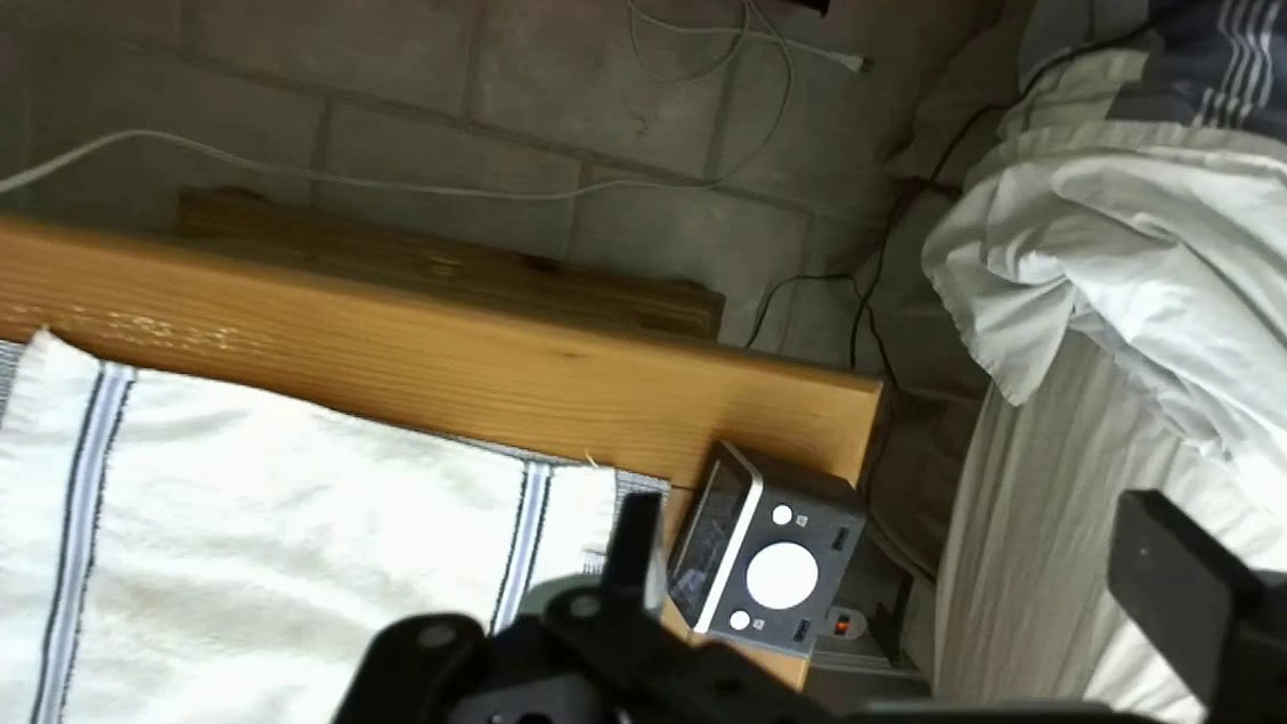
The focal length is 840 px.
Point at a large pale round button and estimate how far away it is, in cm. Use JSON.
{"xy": [782, 571], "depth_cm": 45.8}
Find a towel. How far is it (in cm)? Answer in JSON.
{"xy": [241, 522], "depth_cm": 46.8}
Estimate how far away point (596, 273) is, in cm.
108.5
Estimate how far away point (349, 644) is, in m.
0.489
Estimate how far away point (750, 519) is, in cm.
44.8
